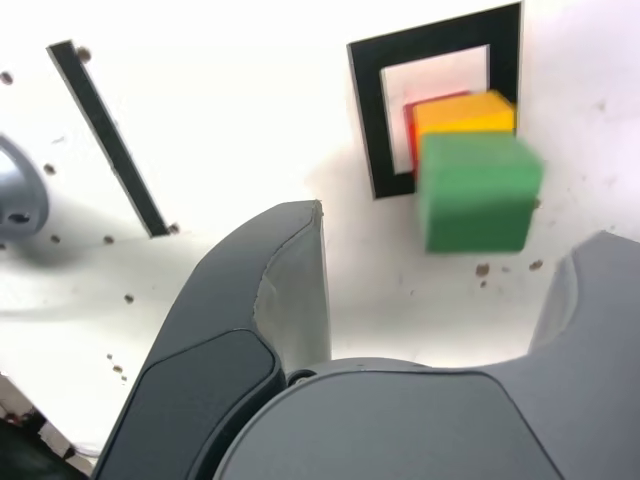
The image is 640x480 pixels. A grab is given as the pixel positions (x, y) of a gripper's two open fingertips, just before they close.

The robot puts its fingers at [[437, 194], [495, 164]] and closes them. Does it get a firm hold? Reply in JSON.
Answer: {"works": false, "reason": "too_narrow"}

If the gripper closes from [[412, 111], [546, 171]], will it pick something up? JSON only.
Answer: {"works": true}

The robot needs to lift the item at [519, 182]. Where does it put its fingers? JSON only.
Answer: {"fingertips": [[390, 218], [553, 134]]}

